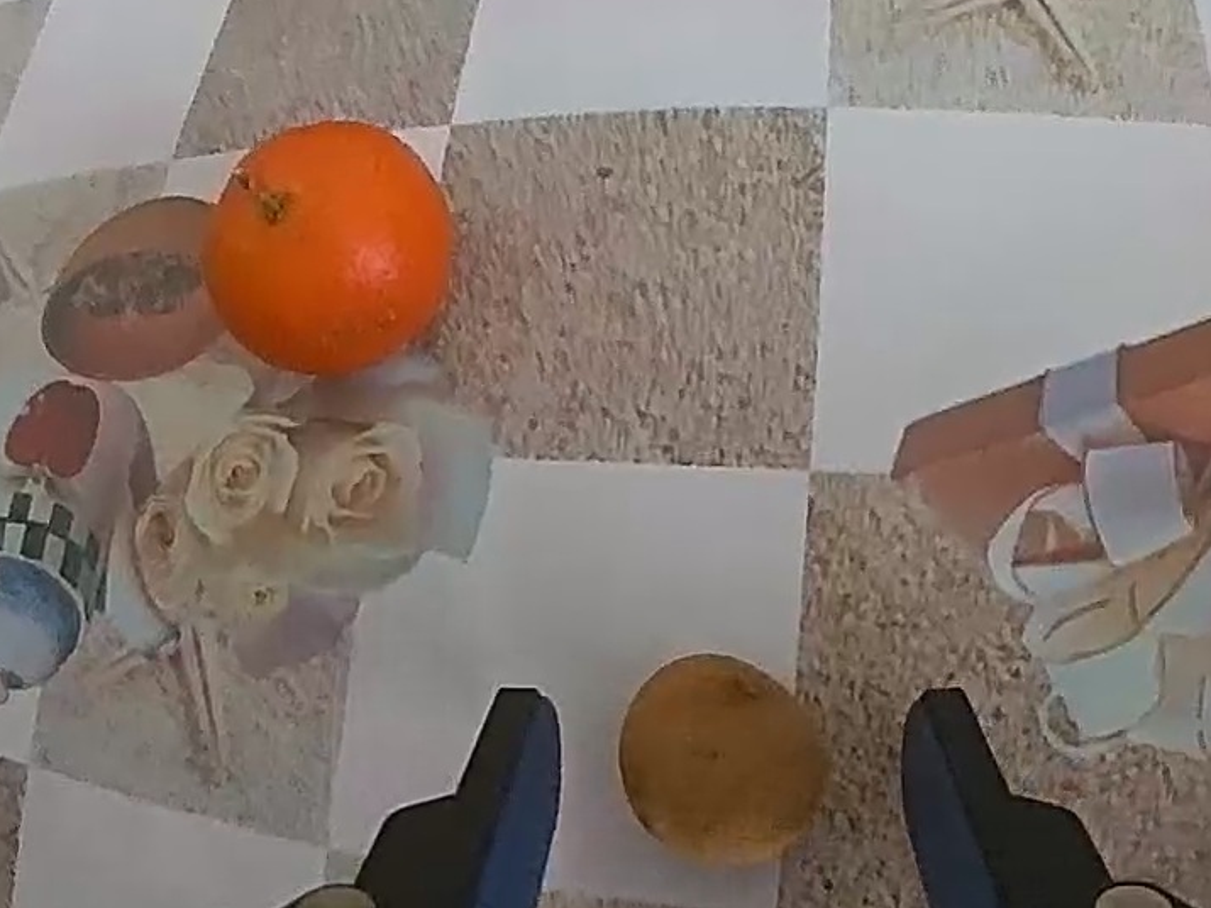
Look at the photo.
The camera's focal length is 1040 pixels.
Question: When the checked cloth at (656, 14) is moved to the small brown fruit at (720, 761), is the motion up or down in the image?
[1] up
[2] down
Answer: [2] down

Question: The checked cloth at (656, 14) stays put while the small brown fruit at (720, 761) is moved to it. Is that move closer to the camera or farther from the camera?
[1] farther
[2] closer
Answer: [1] farther

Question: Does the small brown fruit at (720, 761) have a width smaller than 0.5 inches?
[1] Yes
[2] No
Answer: [2] No

